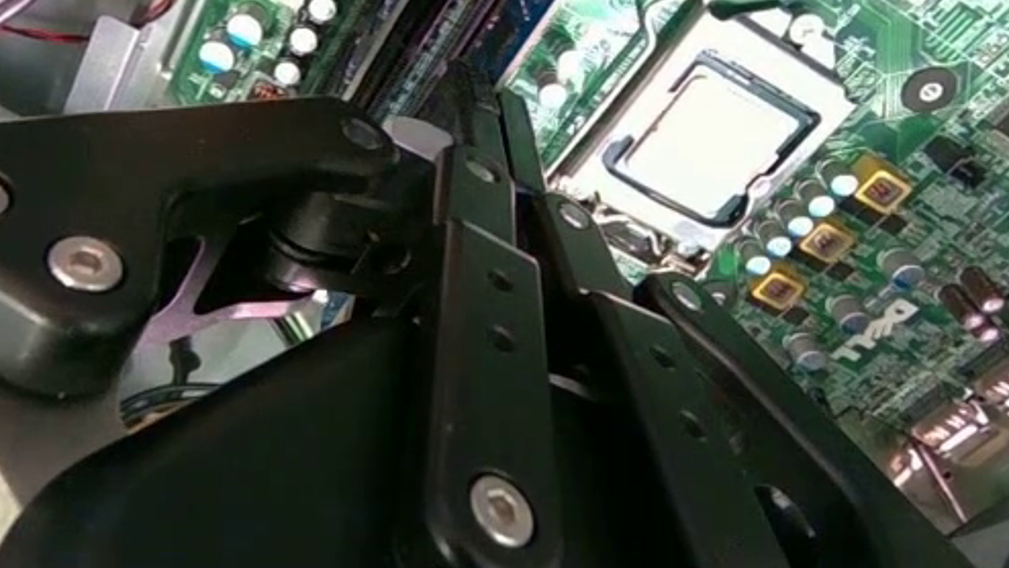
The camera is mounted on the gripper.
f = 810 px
the square metal processor socket near column 724, row 109 distance to camera - 0.189 m.
width (the square metal processor socket near column 724, row 109) - 0.056 m.
